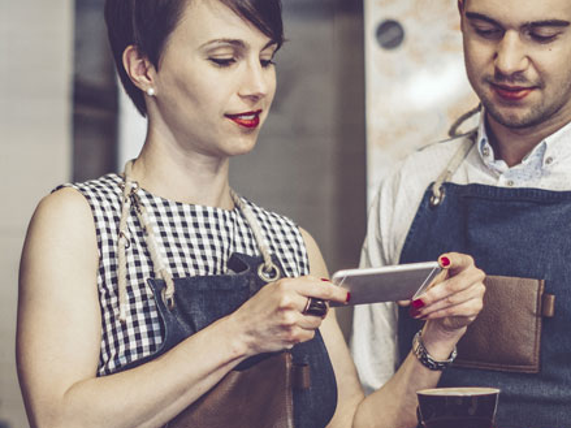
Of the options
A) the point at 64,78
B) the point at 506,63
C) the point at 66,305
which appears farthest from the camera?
the point at 64,78

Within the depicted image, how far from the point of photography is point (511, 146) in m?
2.30

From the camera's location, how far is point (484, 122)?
2.36 meters

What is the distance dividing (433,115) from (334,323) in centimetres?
127

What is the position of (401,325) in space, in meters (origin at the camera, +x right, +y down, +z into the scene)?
(0.21, 0.20, 2.34)

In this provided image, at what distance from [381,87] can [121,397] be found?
1743 mm

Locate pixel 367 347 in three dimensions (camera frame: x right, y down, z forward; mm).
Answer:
(149, 247, 2393)

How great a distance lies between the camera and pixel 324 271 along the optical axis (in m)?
2.20

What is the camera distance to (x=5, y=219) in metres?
3.66

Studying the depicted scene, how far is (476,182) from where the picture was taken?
2358mm

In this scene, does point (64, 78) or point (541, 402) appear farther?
point (64, 78)

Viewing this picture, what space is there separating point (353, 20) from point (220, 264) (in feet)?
7.21

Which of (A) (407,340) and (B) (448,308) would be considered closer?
(B) (448,308)

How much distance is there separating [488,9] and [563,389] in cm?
64

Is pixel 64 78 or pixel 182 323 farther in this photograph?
pixel 64 78

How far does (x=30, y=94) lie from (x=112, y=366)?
199 cm

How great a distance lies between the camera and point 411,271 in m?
1.63

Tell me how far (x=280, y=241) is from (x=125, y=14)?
44 centimetres

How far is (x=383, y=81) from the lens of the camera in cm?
327

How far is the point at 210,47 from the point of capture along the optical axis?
1862mm

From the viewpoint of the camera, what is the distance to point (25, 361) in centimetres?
175

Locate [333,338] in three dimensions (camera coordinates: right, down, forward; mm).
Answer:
(77, 203, 2106)

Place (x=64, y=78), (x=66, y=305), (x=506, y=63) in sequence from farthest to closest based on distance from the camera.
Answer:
(x=64, y=78)
(x=506, y=63)
(x=66, y=305)
